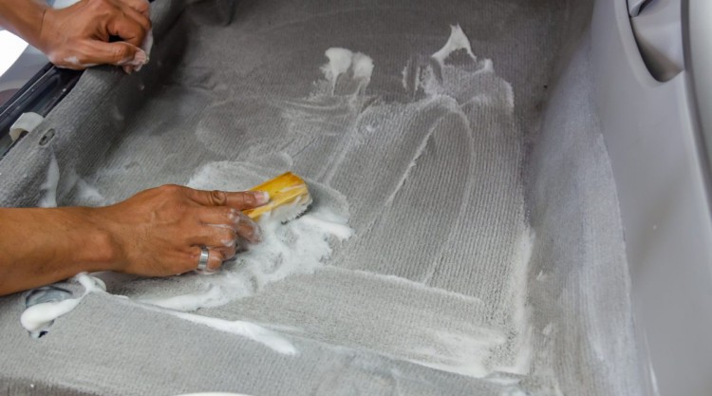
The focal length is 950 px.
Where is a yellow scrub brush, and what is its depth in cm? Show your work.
Position in the image: (282, 198)
Edge pixels: (247, 215), (306, 187)
Size in the image = sqrt((306 - 247)**2 + (215 - 187)**2) = 65 px
Actual size ~ 7.0 cm
Distance from the camera = focal length * actual size / size in the image = 950 * 7.0 / 65 = 102.3 cm
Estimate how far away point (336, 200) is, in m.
1.08
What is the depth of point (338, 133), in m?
1.17
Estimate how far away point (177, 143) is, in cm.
115.2
